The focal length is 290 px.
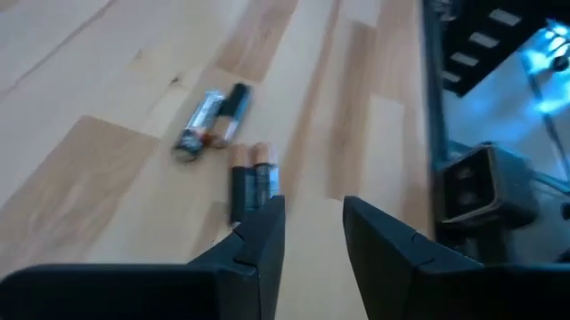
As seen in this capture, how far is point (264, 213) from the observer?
0.088 metres

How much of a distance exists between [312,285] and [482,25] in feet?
1.707

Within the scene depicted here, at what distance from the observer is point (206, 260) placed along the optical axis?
6.2 centimetres

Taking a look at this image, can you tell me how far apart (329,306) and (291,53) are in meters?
0.193

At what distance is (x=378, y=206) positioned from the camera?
7.49 inches

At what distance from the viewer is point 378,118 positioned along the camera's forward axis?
232mm

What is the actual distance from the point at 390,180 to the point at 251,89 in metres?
0.120

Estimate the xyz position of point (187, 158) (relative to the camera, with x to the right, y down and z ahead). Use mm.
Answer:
(-59, -3, 169)

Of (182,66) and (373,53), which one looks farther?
(373,53)

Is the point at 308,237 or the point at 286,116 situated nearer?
the point at 308,237

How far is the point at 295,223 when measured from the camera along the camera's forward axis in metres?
0.169

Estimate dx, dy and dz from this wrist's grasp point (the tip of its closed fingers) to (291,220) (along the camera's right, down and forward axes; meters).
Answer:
(-0.008, 0.015, 0.060)

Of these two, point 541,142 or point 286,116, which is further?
point 541,142

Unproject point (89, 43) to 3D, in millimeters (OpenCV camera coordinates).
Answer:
(-135, -83, 195)

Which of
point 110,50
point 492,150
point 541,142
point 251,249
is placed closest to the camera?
point 251,249

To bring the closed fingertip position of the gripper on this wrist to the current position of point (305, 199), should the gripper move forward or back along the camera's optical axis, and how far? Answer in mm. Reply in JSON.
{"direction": "forward", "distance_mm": 69}

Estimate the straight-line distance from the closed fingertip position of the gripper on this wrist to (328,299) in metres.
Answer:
0.069

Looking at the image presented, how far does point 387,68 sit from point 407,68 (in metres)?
0.024

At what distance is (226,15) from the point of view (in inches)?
9.73

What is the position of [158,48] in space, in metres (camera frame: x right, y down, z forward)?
(-0.094, -0.084, 0.209)

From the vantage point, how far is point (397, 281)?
2.56 inches

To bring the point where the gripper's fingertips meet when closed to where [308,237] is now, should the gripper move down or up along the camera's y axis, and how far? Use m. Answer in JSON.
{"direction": "down", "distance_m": 0.024}

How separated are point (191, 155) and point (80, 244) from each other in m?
0.068

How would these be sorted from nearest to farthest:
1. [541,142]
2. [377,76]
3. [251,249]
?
[251,249] < [377,76] < [541,142]

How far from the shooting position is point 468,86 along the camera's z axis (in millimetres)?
544

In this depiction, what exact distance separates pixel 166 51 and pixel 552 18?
563 mm

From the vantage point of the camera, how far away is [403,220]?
0.624ft
